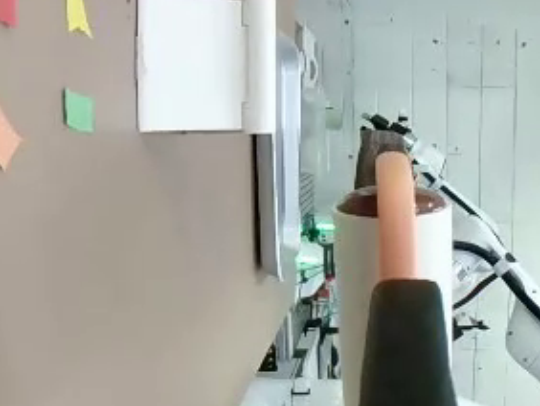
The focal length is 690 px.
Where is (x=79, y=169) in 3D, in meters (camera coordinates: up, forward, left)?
(0.021, 0.400, 0.112)

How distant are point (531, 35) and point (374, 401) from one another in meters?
4.055

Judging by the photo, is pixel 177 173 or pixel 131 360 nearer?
pixel 131 360

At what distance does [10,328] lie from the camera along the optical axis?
0.315m

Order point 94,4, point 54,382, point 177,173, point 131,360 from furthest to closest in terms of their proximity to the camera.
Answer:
point 177,173
point 131,360
point 94,4
point 54,382

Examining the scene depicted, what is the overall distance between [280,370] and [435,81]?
2.176 meters

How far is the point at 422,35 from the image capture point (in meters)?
3.879

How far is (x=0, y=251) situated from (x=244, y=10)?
0.957 feet

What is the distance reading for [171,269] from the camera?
57.5 centimetres

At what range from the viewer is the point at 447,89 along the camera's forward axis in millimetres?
3881

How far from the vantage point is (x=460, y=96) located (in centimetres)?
386.8

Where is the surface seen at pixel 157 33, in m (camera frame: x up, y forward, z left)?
(0.123, 0.491, 0.082)

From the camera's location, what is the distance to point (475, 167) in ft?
12.745

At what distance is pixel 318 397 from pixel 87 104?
0.879 metres

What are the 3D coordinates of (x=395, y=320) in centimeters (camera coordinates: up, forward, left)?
(-2.5, 14.6, -2.7)

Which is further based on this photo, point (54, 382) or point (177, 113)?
point (177, 113)

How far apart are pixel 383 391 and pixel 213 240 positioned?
23.59 inches

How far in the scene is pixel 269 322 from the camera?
1.025 meters

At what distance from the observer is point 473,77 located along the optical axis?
384.5cm

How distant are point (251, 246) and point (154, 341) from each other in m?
0.392

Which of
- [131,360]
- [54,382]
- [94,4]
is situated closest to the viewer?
[54,382]

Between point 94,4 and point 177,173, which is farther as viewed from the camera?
point 177,173

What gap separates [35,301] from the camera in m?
0.341
